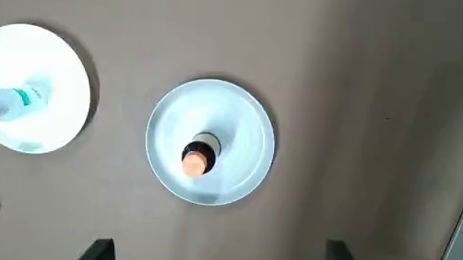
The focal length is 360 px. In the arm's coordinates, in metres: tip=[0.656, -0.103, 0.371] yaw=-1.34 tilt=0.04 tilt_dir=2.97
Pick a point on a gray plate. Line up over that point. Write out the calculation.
Gray plate: at (242, 108)
Where the gripper would land: (244, 123)
Gap right in the picture ≈ -0.003 m
Gap up in the picture ≈ 0.023 m
Picture right, in the arm's axes = (cos(yaw), sin(yaw)) = (cos(-1.34), sin(-1.34)) = (0.229, -0.973)
Picture up, in the arm's axes = (-sin(yaw), cos(yaw)) = (0.973, 0.229)
Move = gap right × picture right + gap up × picture up = -0.003 × (0.229, -0.973) + 0.023 × (0.973, 0.229) = (0.022, 0.008) m
Goal = tip + move = (0.656, -0.103) + (0.022, 0.008) = (0.678, -0.095) m
Length of the move = √(0.022² + 0.008²) = 0.023 m
Lined up to begin with (within 0.02 m)? 0.023 ≥ 0.02, so no
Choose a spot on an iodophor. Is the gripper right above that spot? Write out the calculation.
Iodophor: at (202, 154)
Where the gripper would land: (244, 123)
Gap right in the picture ≈ -0.049 m
Gap up in the picture ≈ -0.024 m
Picture right, in the arm's axes = (cos(yaw), sin(yaw)) = (cos(-1.34), sin(-1.34)) = (0.229, -0.973)
Picture up, in the arm's axes = (-sin(yaw), cos(yaw)) = (0.973, 0.229)
Move = gap right × picture right + gap up × picture up = -0.049 × (0.229, -0.973) + (-0.024) × (0.973, 0.229) = (-0.035, 0.042) m
Goal = tip + move = (0.656, -0.103) + (-0.035, 0.042) = (0.621, -0.061) m
Length of the move = √((-0.035)² + 0.042²) = 0.055 m
Lined up (within 0.02 m)? 0.055 ≥ 0.02, so no
